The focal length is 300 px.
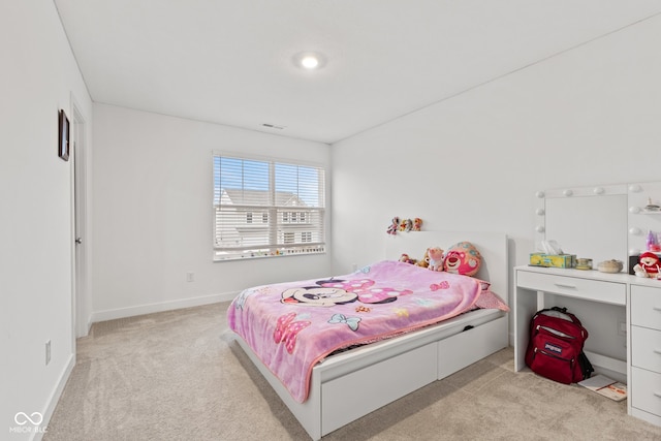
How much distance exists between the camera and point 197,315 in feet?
12.2

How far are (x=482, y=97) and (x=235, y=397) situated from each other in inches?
134

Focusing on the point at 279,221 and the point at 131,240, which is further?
the point at 279,221

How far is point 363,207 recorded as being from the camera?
4707 mm

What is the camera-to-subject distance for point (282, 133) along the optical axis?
187 inches

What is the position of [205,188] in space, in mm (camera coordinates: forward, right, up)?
(4223, -1740, 444)

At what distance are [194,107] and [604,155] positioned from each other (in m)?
4.05

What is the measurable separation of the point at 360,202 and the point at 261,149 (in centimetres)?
174

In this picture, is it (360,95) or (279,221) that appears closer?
(360,95)

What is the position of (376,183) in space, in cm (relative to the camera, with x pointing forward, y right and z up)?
(445, 67, 54)

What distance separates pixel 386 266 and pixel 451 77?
208cm

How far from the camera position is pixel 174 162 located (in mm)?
3998

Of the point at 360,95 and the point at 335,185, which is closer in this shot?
the point at 360,95

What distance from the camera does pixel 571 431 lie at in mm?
1681

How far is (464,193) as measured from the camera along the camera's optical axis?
329cm

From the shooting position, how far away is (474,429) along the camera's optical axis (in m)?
1.70

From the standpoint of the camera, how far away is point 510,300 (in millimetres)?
2883

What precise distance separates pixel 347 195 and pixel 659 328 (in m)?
3.81

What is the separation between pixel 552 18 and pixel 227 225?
406cm

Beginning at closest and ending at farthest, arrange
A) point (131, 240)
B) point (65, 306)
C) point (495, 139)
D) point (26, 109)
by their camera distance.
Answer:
1. point (26, 109)
2. point (65, 306)
3. point (495, 139)
4. point (131, 240)

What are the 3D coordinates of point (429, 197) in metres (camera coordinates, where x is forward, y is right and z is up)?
(3.68, 1.19, 0.27)

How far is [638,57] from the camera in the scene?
7.01ft

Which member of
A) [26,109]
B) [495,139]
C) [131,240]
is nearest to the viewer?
[26,109]
